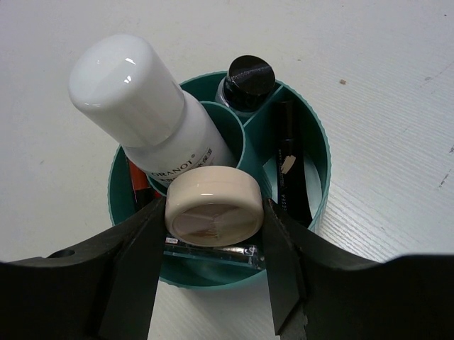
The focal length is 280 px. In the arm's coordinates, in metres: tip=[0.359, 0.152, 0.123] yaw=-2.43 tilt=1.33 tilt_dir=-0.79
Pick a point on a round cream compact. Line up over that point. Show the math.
Round cream compact: pixel (214, 211)
Going straight down, the gripper lands at: (215, 205)
Error right in the image ≈ 0.003 m
Error up in the image ≈ -0.008 m
Image right, in the arm's axes = (cos(yaw), sin(yaw)) = (cos(-2.43), sin(-2.43)) = (-0.757, -0.653)
Image up, in the arm's axes = (-sin(yaw), cos(yaw)) = (0.653, -0.757)
Move = error right * image right + error up * image up = 0.003 * (-0.757, -0.653) + (-0.008) * (0.653, -0.757) = (-0.007, 0.004) m
New position = tip + move = (0.359, 0.152) + (-0.007, 0.004) = (0.352, 0.156) m
Length of the move = sqrt((-0.007)^2 + 0.004^2) = 0.008 m
Lined up to begin with (within 0.02 m)? 0.008 < 0.02, so yes
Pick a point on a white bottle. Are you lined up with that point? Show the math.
White bottle: pixel (142, 99)
Going straight down, the gripper lands at: (215, 205)
Error right in the image ≈ -0.005 m
Error up in the image ≈ 0.016 m
Image right, in the arm's axes = (cos(yaw), sin(yaw)) = (cos(-2.43), sin(-2.43)) = (-0.757, -0.653)
Image up, in the arm's axes = (-sin(yaw), cos(yaw)) = (0.653, -0.757)
Move = error right * image right + error up * image up = -0.005 * (-0.757, -0.653) + 0.016 * (0.653, -0.757) = (0.014, -0.009) m
New position = tip + move = (0.359, 0.152) + (0.014, -0.009) = (0.373, 0.143) m
Length of the move = sqrt(0.014^2 + (-0.009)^2) = 0.017 m
Lined up (within 0.02 m)? 0.017 < 0.02, so yes
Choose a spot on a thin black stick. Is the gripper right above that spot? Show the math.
Thin black stick: pixel (287, 170)
Going straight down, the gripper lands at: (215, 205)
Error right in the image ≈ 0.037 m
Error up in the image ≈ 0.034 m
Image right, in the arm's axes = (cos(yaw), sin(yaw)) = (cos(-2.43), sin(-2.43)) = (-0.757, -0.653)
Image up, in the arm's axes = (-sin(yaw), cos(yaw)) = (0.653, -0.757)
Move = error right * image right + error up * image up = 0.037 * (-0.757, -0.653) + 0.034 * (0.653, -0.757) = (-0.006, -0.050) m
New position = tip + move = (0.359, 0.152) + (-0.006, -0.050) = (0.353, 0.102) m
Length of the move = sqrt((-0.006)^2 + (-0.050)^2) = 0.050 m
Lined up (within 0.02 m)? 0.050 >= 0.02, so no
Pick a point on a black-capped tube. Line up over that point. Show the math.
Black-capped tube: pixel (248, 74)
Going straight down, the gripper lands at: (215, 205)
Error right in the image ≈ 0.022 m
Error up in the image ≈ 0.077 m
Image right, in the arm's axes = (cos(yaw), sin(yaw)) = (cos(-2.43), sin(-2.43)) = (-0.757, -0.653)
Image up, in the arm's axes = (-sin(yaw), cos(yaw)) = (0.653, -0.757)
Move = error right * image right + error up * image up = 0.022 * (-0.757, -0.653) + 0.077 * (0.653, -0.757) = (0.034, -0.073) m
New position = tip + move = (0.359, 0.152) + (0.034, -0.073) = (0.393, 0.079) m
Length of the move = sqrt(0.034^2 + (-0.073)^2) = 0.081 m
Lined up to begin with (within 0.02 m)? 0.081 >= 0.02, so no
